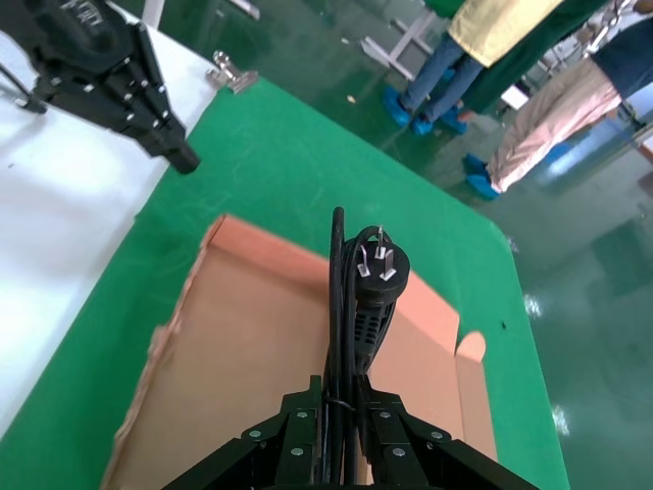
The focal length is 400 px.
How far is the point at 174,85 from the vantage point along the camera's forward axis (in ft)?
1.760

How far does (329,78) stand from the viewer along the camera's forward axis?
2261 millimetres

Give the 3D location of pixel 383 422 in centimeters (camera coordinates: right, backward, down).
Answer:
(1.6, -11.5, 5.1)

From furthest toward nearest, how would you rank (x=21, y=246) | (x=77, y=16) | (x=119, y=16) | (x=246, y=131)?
(x=246, y=131) → (x=21, y=246) → (x=119, y=16) → (x=77, y=16)

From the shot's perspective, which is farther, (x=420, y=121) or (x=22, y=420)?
(x=420, y=121)

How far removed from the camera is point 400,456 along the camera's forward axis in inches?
3.76

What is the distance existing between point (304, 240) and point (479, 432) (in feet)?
0.988

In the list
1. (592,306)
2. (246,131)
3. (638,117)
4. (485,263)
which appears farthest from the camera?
(638,117)

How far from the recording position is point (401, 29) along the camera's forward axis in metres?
3.415

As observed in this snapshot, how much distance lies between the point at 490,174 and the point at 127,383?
2.501 meters

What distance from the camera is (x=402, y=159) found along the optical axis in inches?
85.14

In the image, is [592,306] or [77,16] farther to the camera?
[592,306]

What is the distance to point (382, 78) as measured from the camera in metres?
2.628

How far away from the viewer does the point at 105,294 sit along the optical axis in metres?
0.334

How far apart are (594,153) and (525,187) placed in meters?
2.039

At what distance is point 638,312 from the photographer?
2562 mm

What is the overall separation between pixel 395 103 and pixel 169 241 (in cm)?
222.3

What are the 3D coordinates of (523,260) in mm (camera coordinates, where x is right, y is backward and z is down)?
(1065, -2169, 75)

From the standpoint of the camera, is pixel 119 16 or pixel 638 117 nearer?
pixel 119 16

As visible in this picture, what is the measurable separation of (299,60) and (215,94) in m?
1.821

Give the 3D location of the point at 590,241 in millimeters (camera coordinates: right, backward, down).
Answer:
(1847, -2796, -39)

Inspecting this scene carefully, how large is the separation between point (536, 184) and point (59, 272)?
10.247 ft

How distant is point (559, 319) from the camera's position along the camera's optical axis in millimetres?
2026
